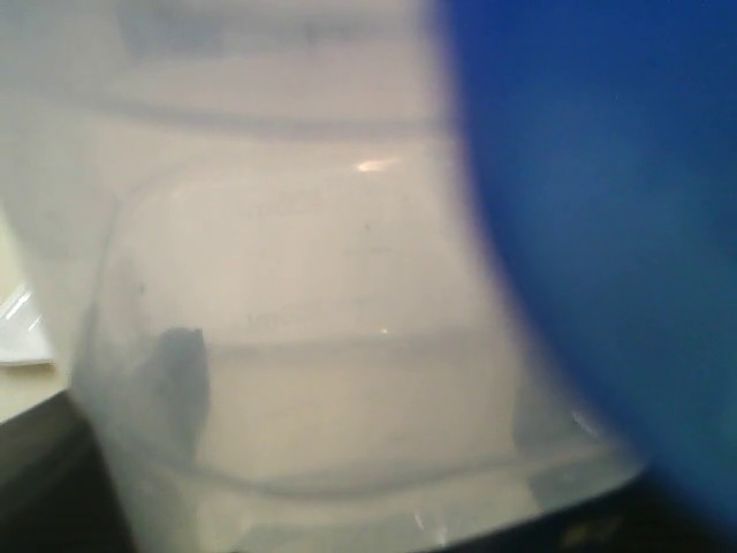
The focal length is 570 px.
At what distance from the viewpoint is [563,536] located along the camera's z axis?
52 millimetres

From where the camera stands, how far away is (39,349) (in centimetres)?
26.7
